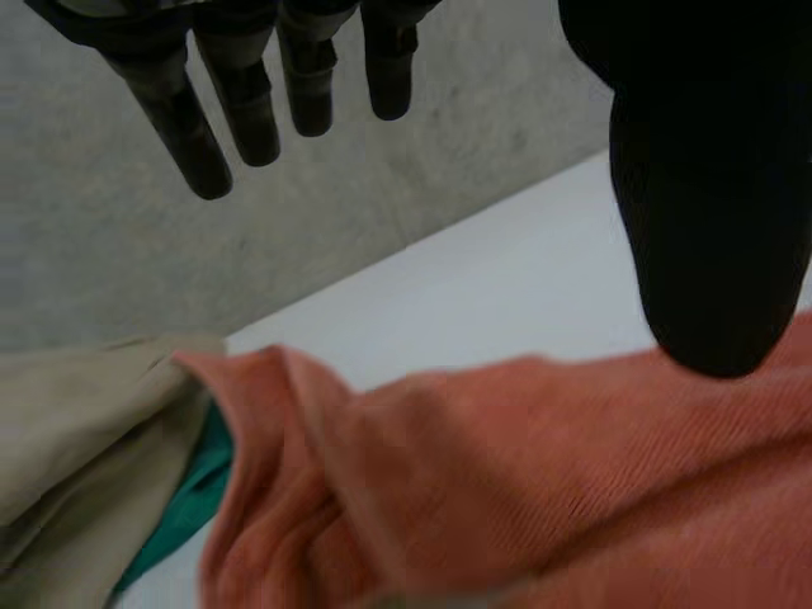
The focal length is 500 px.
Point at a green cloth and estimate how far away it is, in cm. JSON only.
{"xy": [196, 500], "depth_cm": 30.7}
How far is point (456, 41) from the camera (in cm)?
66.2
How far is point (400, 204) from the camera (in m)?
0.693
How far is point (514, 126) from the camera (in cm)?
72.5
